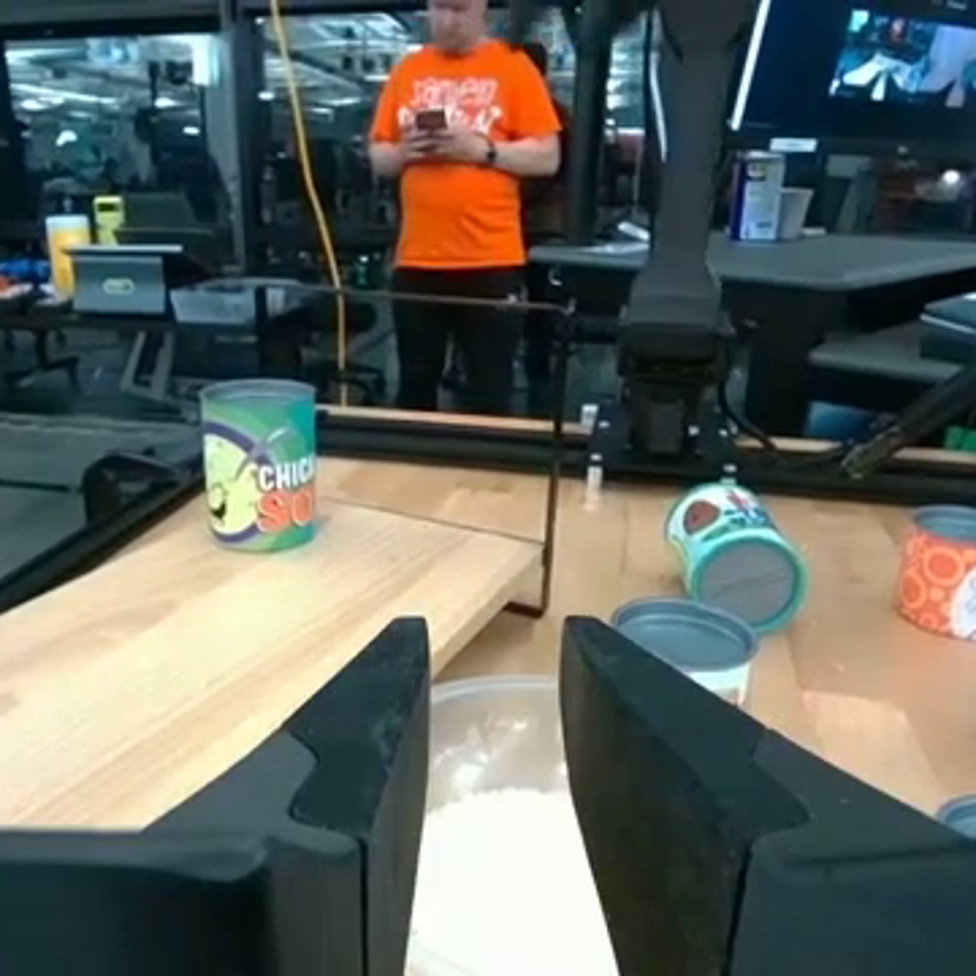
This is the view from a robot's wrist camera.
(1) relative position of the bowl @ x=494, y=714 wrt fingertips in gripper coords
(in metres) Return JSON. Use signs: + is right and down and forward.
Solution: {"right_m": 0.025, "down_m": 0.160, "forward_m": 0.225}
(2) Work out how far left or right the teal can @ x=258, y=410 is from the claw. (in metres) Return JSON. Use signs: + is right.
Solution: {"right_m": -0.091}
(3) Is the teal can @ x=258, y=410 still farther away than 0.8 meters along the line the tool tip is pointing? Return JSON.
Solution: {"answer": false}
